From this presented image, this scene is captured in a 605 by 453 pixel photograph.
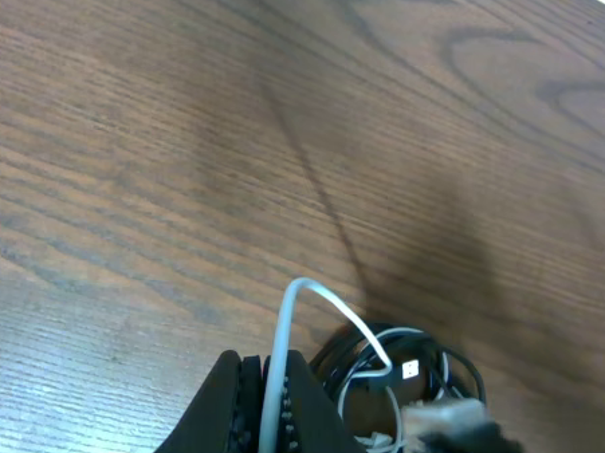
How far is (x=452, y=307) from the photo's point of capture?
1.094 ft

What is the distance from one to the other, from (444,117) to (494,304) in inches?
5.84

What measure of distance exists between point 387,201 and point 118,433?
0.231 metres

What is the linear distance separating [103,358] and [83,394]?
0.023 m

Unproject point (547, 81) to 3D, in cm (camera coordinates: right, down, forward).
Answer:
(20.4, -12.2, 38.0)

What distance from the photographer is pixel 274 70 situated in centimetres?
29.6

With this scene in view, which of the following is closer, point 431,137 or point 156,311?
point 156,311

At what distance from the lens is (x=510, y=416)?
0.345 m

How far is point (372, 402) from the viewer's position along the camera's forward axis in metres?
0.306

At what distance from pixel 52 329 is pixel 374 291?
0.681 ft

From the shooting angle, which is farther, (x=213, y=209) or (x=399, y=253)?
(x=399, y=253)

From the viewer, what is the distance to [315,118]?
11.99 inches

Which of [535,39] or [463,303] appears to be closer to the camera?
[463,303]

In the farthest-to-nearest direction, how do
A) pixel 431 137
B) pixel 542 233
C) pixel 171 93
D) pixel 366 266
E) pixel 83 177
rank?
pixel 542 233, pixel 431 137, pixel 366 266, pixel 171 93, pixel 83 177

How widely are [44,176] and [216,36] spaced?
0.463 feet

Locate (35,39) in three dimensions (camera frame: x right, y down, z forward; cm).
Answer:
(-16.0, -11.3, 24.4)

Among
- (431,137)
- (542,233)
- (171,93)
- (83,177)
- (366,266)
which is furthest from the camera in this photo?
(542,233)

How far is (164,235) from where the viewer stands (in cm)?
26.4

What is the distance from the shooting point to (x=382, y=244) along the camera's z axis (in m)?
0.316

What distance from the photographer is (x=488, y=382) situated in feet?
1.117

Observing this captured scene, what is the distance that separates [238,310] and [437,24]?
26.5cm

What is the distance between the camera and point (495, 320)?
1.136 feet

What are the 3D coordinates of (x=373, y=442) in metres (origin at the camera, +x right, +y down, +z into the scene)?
(0.047, 0.148, 0.303)
